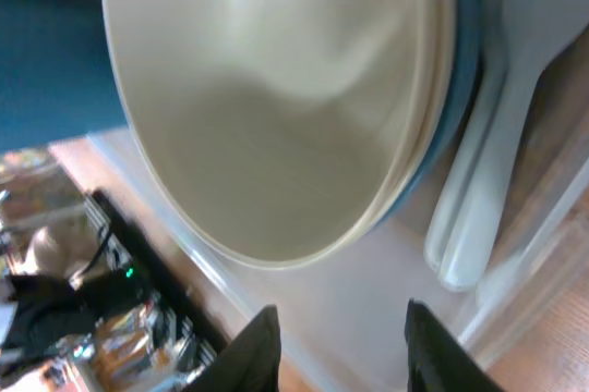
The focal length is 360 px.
From the fingertips, the distance to the blue bowl located at 463,63 comes to 87 millimetres.
